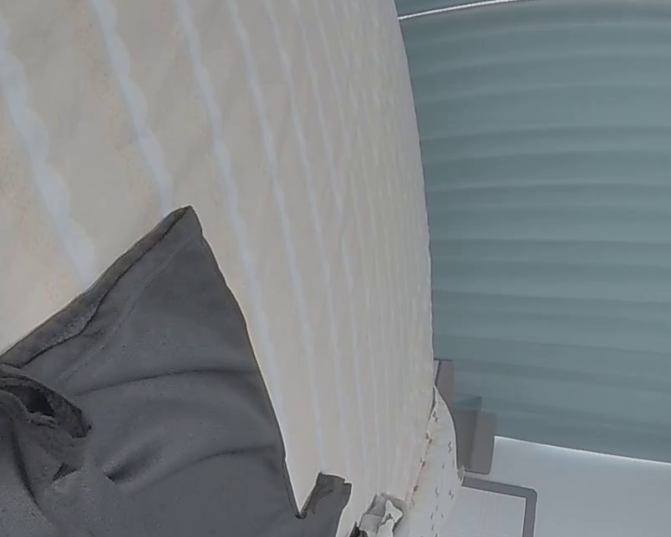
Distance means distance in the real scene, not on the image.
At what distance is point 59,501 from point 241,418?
17.2 centimetres

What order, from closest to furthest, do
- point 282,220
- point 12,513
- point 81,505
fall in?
point 12,513 → point 81,505 → point 282,220

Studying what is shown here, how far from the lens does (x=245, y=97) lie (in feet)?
1.170

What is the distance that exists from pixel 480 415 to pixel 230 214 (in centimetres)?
194.1

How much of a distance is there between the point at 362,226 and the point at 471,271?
119.8 cm

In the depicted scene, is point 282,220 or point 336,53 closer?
point 282,220

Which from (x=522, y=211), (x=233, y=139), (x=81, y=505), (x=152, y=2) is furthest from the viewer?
(x=522, y=211)

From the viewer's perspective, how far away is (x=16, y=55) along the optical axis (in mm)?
156

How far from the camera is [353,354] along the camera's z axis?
637mm

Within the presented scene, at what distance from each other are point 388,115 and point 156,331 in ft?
2.551

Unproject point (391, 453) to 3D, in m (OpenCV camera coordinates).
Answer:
(0.146, 0.408, 0.976)

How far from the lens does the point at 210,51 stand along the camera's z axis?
311 millimetres

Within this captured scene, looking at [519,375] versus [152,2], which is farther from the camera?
[519,375]

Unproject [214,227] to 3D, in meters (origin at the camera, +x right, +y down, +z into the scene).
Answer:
(-0.085, -0.031, 0.308)

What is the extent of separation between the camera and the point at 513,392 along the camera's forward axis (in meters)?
1.947

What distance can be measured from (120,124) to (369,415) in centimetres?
65.9

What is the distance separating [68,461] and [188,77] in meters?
0.258

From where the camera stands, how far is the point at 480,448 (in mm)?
1873

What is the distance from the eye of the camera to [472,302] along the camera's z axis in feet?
6.001

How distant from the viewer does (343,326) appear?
1.953 feet

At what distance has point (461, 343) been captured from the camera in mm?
1932

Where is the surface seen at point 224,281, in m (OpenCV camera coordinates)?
(-0.075, 0.008, 0.295)

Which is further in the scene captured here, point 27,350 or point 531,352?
point 531,352
